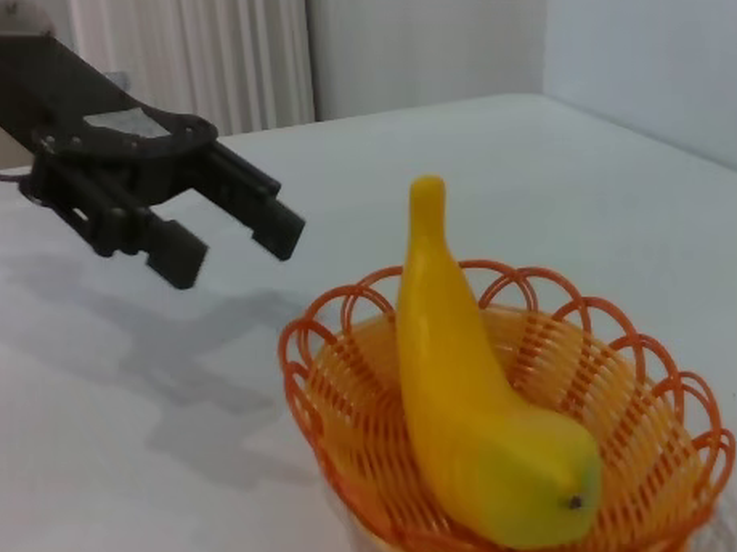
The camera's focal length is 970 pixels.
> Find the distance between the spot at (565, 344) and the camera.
~37.9 centimetres
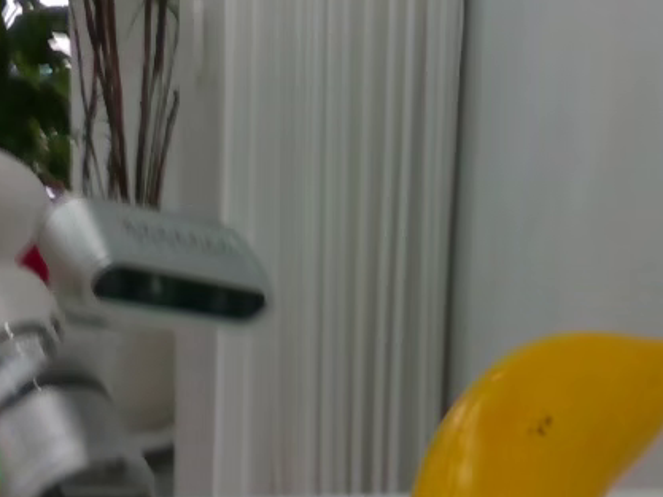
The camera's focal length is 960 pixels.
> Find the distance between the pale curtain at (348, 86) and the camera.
~152.1 centimetres
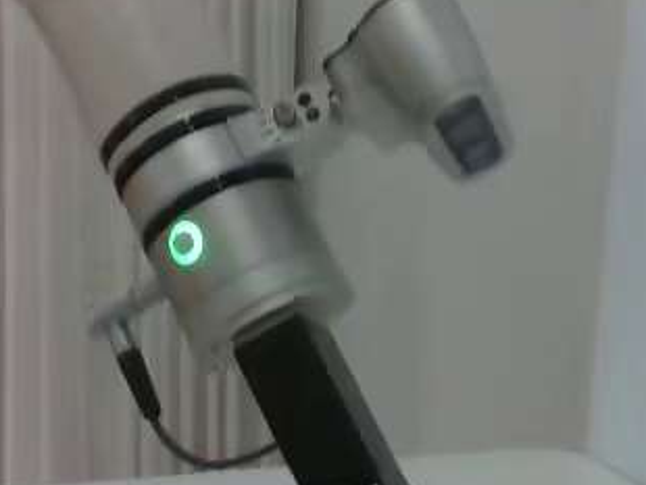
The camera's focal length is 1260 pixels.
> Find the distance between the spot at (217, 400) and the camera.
~170.5 centimetres
